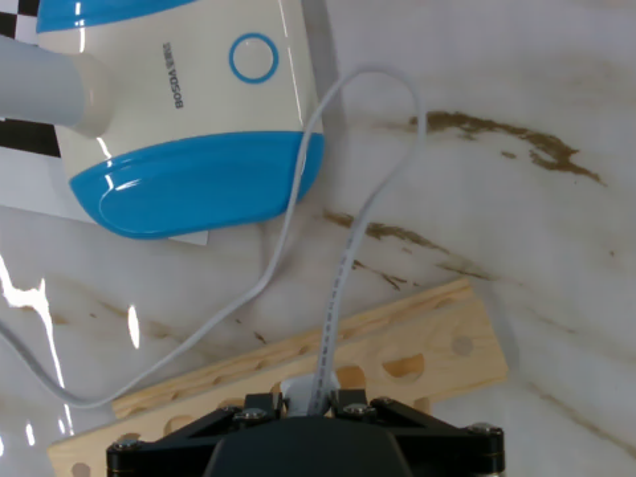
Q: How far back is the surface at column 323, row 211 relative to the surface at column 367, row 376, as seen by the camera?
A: 7.4 cm.
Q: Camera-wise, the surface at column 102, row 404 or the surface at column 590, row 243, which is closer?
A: The surface at column 590, row 243.
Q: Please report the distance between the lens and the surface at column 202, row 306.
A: 38.4 cm.
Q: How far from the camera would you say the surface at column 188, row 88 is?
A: 33.9 cm.
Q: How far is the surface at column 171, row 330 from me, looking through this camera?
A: 38.9 cm.
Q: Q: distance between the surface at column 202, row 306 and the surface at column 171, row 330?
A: 2.7 cm.
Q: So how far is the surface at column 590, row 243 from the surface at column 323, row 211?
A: 15.4 cm.
